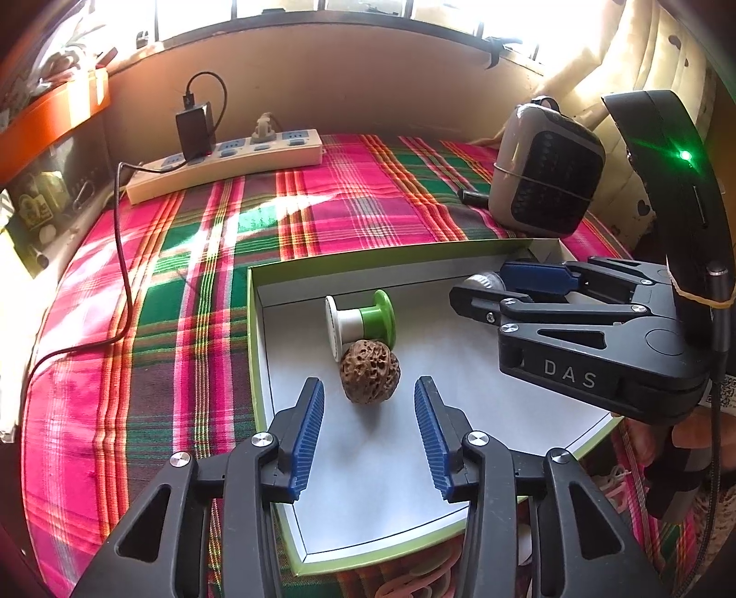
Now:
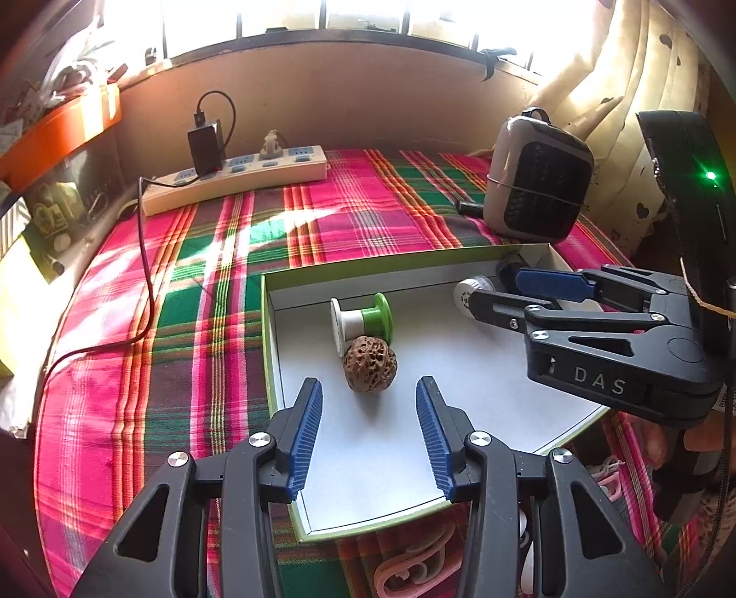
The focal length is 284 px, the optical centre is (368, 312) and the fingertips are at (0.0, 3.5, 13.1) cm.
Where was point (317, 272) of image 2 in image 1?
[310, 265]
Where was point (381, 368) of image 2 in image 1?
[383, 377]
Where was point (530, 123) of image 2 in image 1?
[542, 111]
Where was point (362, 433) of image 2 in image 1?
[361, 447]
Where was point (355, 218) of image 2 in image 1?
[352, 205]
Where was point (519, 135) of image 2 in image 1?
[530, 124]
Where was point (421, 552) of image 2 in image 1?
[426, 575]
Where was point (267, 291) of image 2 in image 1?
[254, 286]
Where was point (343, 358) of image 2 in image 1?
[339, 363]
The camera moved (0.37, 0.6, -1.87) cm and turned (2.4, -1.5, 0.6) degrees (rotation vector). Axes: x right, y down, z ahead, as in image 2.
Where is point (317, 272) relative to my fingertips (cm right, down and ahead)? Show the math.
In image 1: (310, 265)
Lens distortion: small
Without the rotation = (310, 265) rotated by (-2.4, 1.5, -0.6) degrees = (318, 278)
Parallax in y = 278 - 272 = 6 px, too small to triangulate
Estimated depth: about 17.4 cm
Right of the camera = (x - centre x) * depth / focal length = (317 - 368) * 17.4 / 284 = -3.1 cm
Down from the camera = (y - centre y) * depth / focal length = (272 - 312) * 17.4 / 284 = -2.5 cm
From the fingertips = (right, down, depth) - fingertips = (-3.1, -2.5, 17.4) - (0.0, 3.5, 13.1) = (-3.1, -6.0, 4.3) cm
Would the fingertips close on that exact spot? no
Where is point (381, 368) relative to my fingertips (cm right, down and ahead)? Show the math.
In image 1: (383, 377)
Lens distortion: small
Without the rotation = (383, 377) rotated by (-2.4, 1.5, -0.6) degrees = (391, 390)
Parallax in y = 390 - 368 = 22 px
Pixels from centre = 390 - 312 = 78 px
Depth = (focal length * move down - pixels from centre * move ahead) / parallax = (284 * 0.6 - 78 * (-1.87)) / 22 = (170.4 - (-145.86)) / 22 = 316.26 / 22 = 14.4 cm
Right of the camera = (x - centre x) * depth / focal length = (381 - 368) * 14.4 / 284 = 0.7 cm
Down from the camera = (y - centre y) * depth / focal length = (368 - 312) * 14.4 / 284 = 2.8 cm
From the fingertips = (right, down, depth) - fingertips = (0.7, 2.8, 14.4) - (0.0, 3.5, 13.1) = (0.7, -0.7, 1.3) cm
Would the fingertips close on that exact spot? maybe
